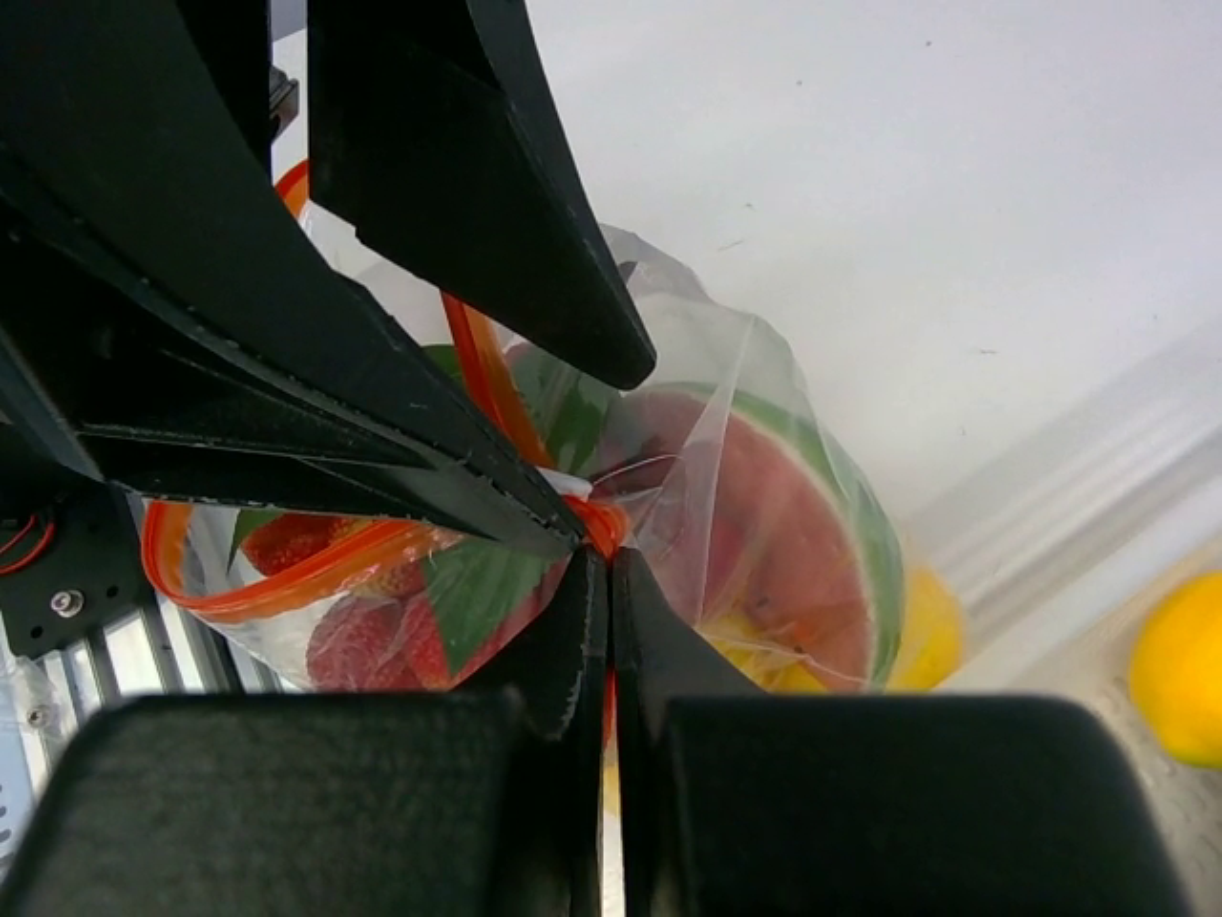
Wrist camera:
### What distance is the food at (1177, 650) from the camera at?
28.6 cm

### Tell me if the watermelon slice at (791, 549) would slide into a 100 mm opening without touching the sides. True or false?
true

